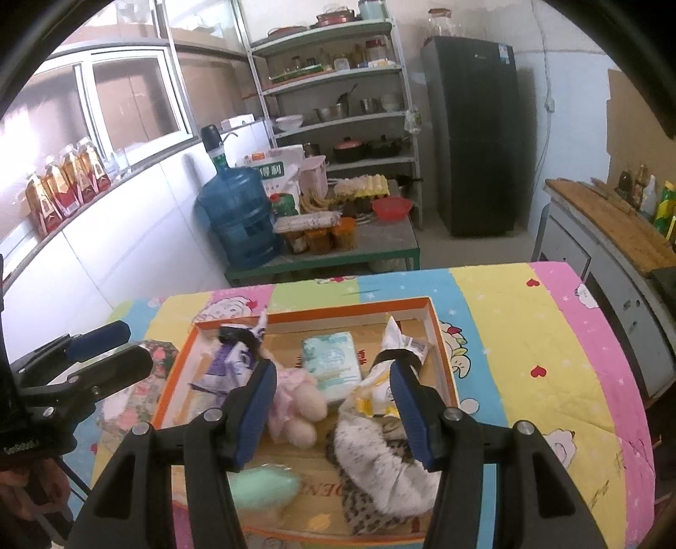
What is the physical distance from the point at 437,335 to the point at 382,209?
0.961 meters

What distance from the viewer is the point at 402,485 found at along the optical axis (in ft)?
0.408

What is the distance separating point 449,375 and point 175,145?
47.42 inches

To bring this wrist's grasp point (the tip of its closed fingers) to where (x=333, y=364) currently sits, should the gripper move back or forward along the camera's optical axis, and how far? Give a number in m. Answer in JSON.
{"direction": "forward", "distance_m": 0.099}

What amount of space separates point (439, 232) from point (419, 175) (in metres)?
0.469

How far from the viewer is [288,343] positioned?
29.7cm

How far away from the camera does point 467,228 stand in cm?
172.7

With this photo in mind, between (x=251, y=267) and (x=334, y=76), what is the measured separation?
4.558 ft

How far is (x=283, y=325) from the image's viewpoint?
0.301m

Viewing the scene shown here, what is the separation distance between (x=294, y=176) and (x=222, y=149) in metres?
0.457

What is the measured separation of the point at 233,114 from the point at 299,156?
76.2 cm

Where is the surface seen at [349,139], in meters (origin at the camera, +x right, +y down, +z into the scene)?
(0.112, -1.181, 1.721)

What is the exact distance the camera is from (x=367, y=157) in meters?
1.723

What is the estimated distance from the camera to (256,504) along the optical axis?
0.442 ft

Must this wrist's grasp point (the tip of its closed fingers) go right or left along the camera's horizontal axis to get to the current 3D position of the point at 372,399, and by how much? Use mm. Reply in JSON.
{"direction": "right", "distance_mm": 26}

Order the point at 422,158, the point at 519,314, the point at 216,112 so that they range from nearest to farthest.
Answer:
1. the point at 519,314
2. the point at 216,112
3. the point at 422,158

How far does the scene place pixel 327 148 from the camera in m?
1.837

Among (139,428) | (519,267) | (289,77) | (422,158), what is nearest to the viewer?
(139,428)

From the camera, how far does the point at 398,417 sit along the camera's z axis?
168 millimetres

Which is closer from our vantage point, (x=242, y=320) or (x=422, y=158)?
(x=242, y=320)

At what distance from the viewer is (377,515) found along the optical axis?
12.7cm

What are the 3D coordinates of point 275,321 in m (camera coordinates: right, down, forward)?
(-0.070, 0.031, 0.299)

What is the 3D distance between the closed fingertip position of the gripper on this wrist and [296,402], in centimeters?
6.8

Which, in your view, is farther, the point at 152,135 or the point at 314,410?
the point at 152,135

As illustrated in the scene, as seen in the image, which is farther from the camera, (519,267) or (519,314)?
(519,267)

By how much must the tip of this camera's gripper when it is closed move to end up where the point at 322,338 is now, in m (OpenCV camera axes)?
(-0.013, 0.007, 0.125)

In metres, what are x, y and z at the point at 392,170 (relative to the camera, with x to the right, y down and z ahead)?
(0.439, -0.952, 1.791)
